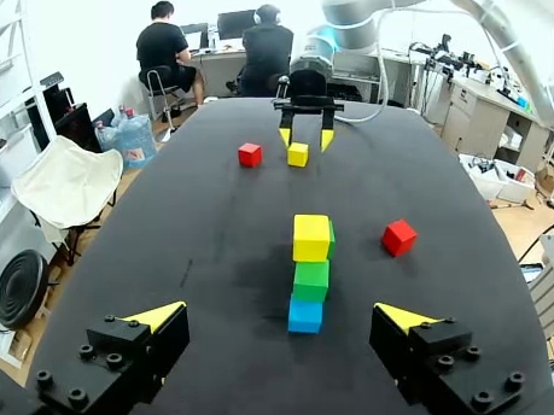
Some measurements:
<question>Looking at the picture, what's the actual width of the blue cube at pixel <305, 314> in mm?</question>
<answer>30</answer>
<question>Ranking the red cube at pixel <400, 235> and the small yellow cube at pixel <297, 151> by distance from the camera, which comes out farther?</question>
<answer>small yellow cube</answer>
